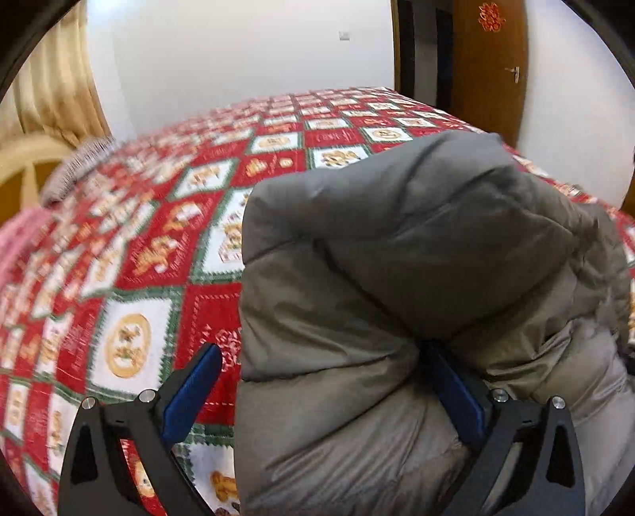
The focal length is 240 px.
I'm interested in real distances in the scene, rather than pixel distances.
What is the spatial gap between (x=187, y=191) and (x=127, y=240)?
0.109m

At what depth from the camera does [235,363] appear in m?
0.130

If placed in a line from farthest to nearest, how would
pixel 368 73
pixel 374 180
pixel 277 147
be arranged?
pixel 368 73, pixel 277 147, pixel 374 180

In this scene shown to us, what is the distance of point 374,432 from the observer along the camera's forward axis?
0.244 feet

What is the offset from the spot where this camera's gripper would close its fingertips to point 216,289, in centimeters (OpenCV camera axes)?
(-7.7, -2.3, 3.9)

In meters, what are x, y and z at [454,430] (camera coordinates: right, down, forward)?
(0.048, 0.056, 0.064)

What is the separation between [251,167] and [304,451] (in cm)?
34.0

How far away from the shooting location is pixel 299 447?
0.067 meters

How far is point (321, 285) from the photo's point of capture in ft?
0.300

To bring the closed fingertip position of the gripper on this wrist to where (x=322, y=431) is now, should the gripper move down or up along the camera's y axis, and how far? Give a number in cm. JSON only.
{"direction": "down", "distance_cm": 1.9}

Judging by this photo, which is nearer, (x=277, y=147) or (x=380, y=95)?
(x=277, y=147)

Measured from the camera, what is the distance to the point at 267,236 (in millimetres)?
100

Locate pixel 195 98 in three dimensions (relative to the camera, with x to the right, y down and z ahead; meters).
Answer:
(-1.085, -1.527, 1.513)

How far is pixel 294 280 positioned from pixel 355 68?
7.666 feet

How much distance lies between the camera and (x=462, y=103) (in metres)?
1.792

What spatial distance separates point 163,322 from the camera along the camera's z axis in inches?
5.95

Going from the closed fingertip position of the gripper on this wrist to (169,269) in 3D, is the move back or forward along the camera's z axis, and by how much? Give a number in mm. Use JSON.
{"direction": "forward", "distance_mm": 57}

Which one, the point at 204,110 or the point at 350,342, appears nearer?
the point at 350,342

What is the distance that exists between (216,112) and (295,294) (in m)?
1.211

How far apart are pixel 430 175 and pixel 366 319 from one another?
0.185 feet

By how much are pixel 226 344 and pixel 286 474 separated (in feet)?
0.306

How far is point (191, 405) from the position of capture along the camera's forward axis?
0.071m

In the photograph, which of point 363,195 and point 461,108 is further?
point 461,108

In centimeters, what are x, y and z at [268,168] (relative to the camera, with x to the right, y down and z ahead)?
(-7.1, -14.4, 31.0)

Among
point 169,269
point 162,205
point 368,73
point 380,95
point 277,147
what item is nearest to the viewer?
point 169,269

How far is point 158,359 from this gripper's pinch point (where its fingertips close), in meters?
0.112

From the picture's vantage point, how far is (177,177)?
335 mm
